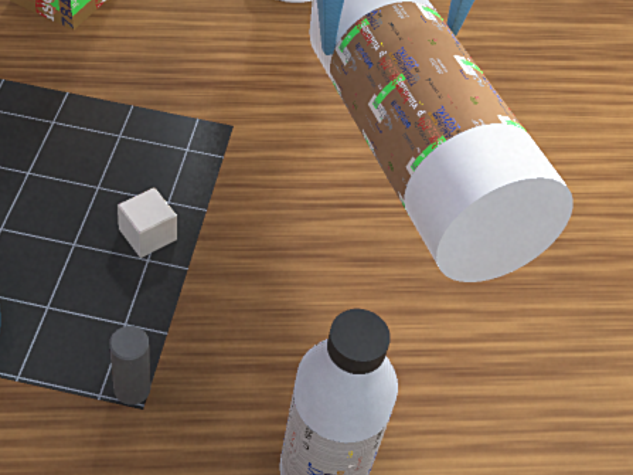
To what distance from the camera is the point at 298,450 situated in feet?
1.822

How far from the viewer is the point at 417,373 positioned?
66.2cm

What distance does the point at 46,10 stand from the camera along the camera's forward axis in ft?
2.695

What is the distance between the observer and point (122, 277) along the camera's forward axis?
0.680 metres

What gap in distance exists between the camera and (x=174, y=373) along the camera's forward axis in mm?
641

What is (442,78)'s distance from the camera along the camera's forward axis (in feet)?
1.710

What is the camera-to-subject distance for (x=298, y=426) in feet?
1.768

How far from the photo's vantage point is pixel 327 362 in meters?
0.501

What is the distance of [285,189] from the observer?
0.744 meters
